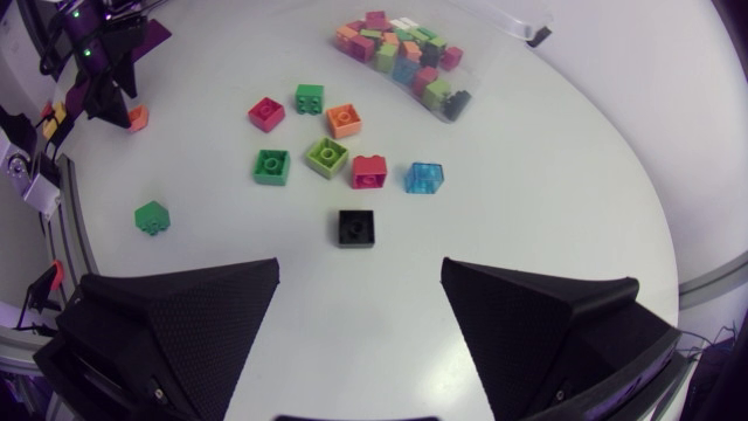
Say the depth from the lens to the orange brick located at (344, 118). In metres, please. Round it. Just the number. 0.30
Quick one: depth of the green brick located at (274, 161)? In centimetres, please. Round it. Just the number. 26
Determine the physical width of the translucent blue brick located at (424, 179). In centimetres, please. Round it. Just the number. 4
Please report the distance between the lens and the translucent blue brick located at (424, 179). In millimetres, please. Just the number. 257
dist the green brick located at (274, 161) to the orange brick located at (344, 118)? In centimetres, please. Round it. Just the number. 10
